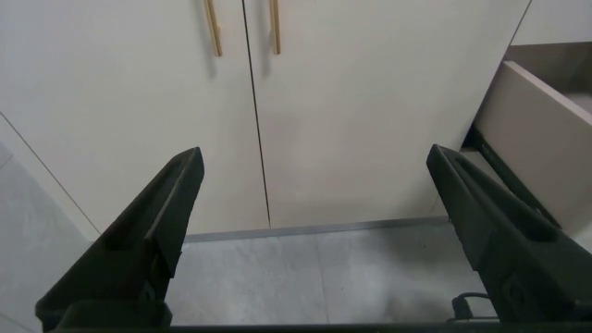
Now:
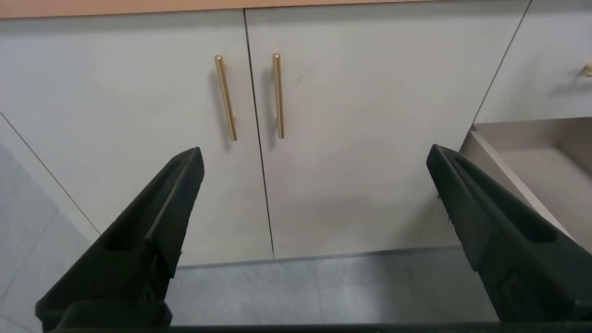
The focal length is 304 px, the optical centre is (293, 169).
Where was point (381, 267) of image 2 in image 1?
[388, 240]
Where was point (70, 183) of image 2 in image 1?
[23, 121]
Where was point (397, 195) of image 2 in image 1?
[411, 147]
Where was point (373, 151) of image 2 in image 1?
[385, 84]
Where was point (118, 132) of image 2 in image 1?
[76, 47]
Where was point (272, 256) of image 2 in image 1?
[268, 226]
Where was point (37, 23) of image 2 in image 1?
out of view
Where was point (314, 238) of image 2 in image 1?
[316, 202]
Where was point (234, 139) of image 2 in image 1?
[218, 54]
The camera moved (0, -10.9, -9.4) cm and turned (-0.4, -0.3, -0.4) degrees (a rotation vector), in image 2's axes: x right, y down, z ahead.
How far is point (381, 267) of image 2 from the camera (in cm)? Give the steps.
In image 1: (388, 240)
Lens distortion: small
With the camera's turn undone = (388, 240) rotated by (0.4, 0.3, 0.4) degrees = (389, 239)
Disparity in y = 239 - 267 = -28 px
Pixels from centre = 239 - 169 = 70 px
Depth = (focal length × move down - pixels from centre × move ahead) / disparity = (304 × (-10.9) - 70 × (-9.4)) / (-28) = (-3313.6 - (-658)) / (-28) = -2655.6 / (-28) = 94.8 cm
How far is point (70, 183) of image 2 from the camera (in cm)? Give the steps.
In image 1: (23, 121)
Lens distortion: small
With the camera's turn undone = (23, 121) rotated by (0.4, 0.3, 0.4) degrees = (26, 117)
Disparity in y = 117 - 183 = -66 px
Pixels from centre = 117 - 169 = -52 px
Depth = (focal length × move down - pixels from centre × move ahead) / disparity = (304 × (-10.9) - (-52) × (-9.4)) / (-66) = (-3313.6 - 488.8) / (-66) = -3802.4 / (-66) = 57.6 cm
